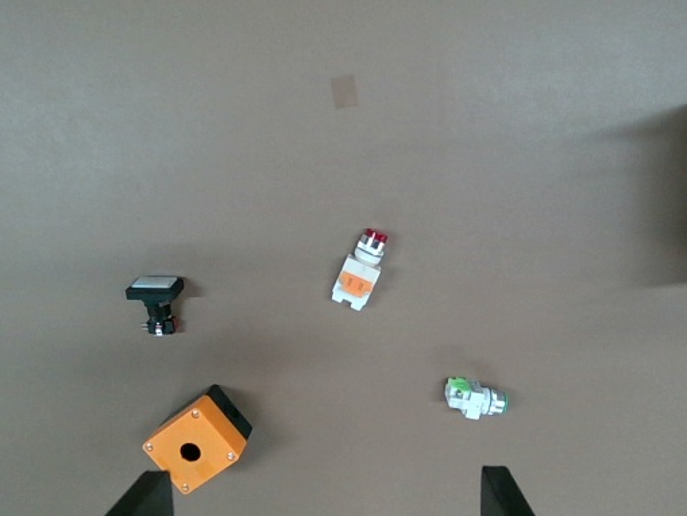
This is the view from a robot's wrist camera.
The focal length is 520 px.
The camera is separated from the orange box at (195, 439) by 20.6 inches.
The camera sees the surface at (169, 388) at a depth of 23.5 inches.
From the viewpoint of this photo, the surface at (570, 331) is 21.9 inches away.
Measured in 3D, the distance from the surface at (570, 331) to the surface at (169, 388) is 17.8 inches.
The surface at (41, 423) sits 24.1 inches from the camera.
